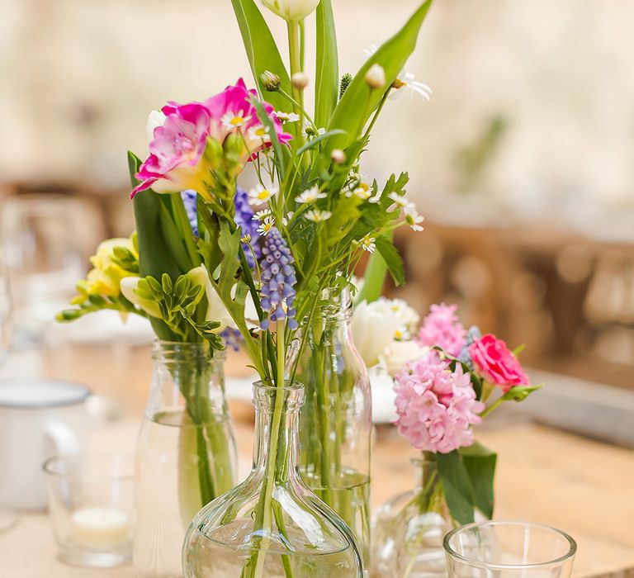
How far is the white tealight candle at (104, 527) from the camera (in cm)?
116.7
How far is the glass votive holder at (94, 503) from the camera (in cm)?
117.4
